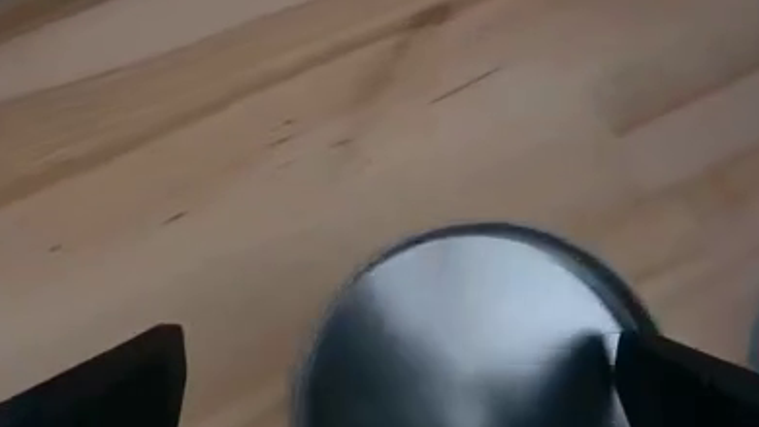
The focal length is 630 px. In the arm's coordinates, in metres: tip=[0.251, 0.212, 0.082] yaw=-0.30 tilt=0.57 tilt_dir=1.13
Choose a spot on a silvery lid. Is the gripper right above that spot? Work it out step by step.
Silvery lid: pixel (480, 393)
Going straight down, the gripper lands at: (415, 363)
Error right in the image ~ 0.010 m
Error up in the image ~ -0.005 m
Image right, in the arm's axes = (cos(yaw), sin(yaw)) = (cos(-0.30), sin(-0.30)) = (0.955, -0.296)
Image up, in the arm's axes = (-sin(yaw), cos(yaw)) = (0.296, 0.955)
Move = error right * image right + error up * image up = 0.010 * (0.955, -0.296) + (-0.005) * (0.296, 0.955) = (0.008, -0.008) m
Target = tip + move = (0.251, 0.212) + (0.008, -0.008) = (0.259, 0.204) m
Length of the move = sqrt(0.008**2 + (-0.008)**2) = 0.011 m
Lined up (within 0.02 m)? 0.011 < 0.02, so yes
